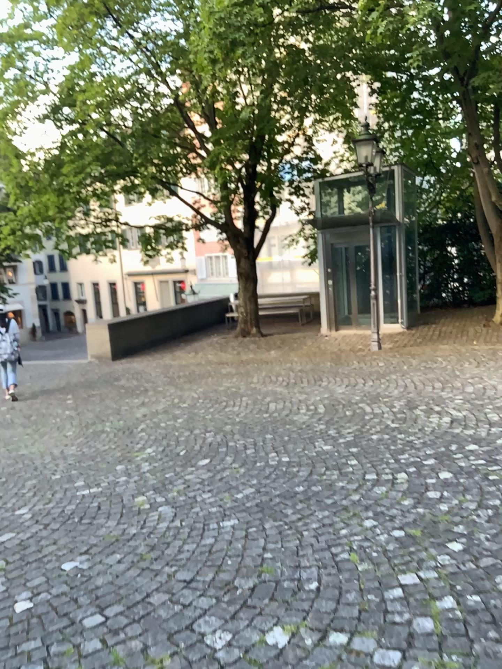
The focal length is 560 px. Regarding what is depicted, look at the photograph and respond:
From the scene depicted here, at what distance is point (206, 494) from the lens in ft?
12.1

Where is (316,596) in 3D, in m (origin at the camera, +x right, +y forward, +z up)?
(0.28, 2.32, -1.11)

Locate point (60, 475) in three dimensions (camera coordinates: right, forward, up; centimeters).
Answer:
(-152, 449, -119)

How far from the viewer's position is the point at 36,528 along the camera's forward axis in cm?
348

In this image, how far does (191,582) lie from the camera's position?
256cm

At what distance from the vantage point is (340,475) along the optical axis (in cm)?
367

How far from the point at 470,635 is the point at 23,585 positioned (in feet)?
6.71

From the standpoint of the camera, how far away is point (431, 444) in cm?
406

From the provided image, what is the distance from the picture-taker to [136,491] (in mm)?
3918

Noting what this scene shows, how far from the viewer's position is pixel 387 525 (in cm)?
287

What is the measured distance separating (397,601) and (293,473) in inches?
65.7

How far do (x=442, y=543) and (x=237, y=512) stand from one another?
1.19m

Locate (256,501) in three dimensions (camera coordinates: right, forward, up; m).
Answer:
(0.04, 3.43, -1.07)

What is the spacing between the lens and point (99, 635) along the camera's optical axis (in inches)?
88.3

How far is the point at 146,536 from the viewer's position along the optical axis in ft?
10.4
